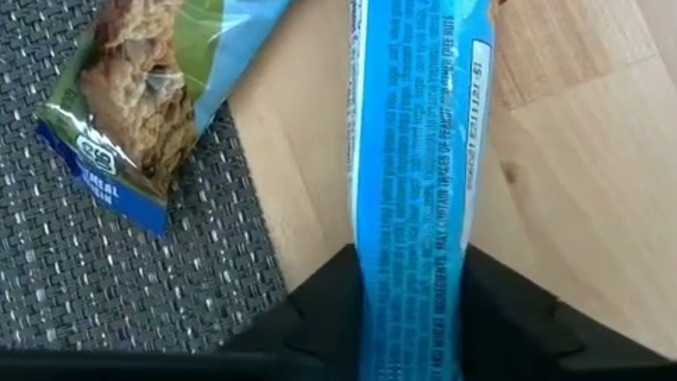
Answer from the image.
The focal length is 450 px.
(1) Compute the depth of the bright blue bar at [412, 194] in camera coordinates. Give it in mm. Digits only.
Solution: 89
(2) Does the camera see the spot at pixel [101, 288] at a greater distance than the spot at pixel [472, 69]?
Solution: yes
(3) Which one is closer to the lens, the spot at pixel [110, 205] or the spot at pixel [398, 148], in this image?
Solution: spot at pixel [398, 148]
(4) The spot at pixel [398, 148] is how far from the bright blue bar at [412, 194] in mm? Digits only.
Solution: 10
(5) Estimate how far from the lens the spot at pixel [574, 180] is. Give it in mm. Digits only.
Solution: 113
(6) Is the separation between the spot at pixel [237, 59] and the camera under 200 mm?
Solution: yes
(7) Depth of the spot at pixel [13, 106] from the viewer in mm? Digits only.
Solution: 123
